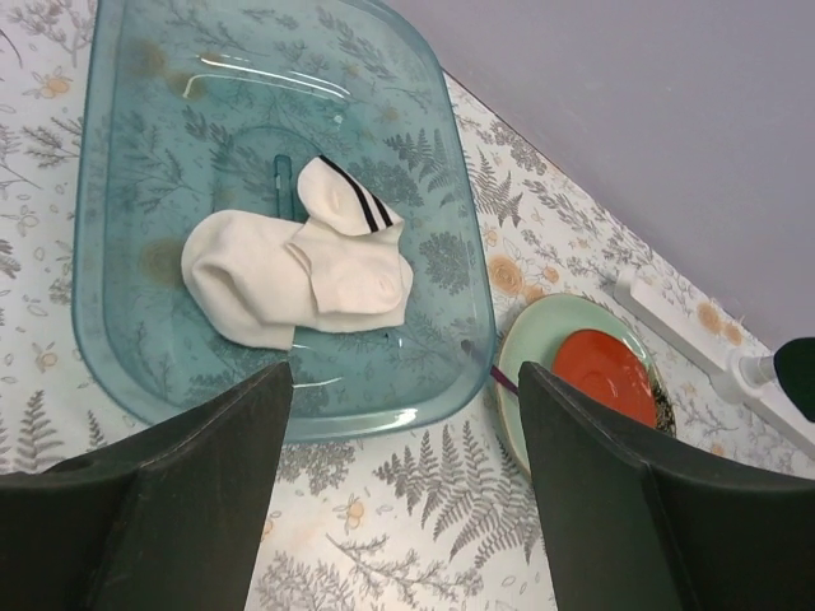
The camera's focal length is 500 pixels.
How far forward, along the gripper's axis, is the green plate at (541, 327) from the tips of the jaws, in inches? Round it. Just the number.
8

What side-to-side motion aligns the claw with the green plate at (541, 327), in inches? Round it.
right by 5

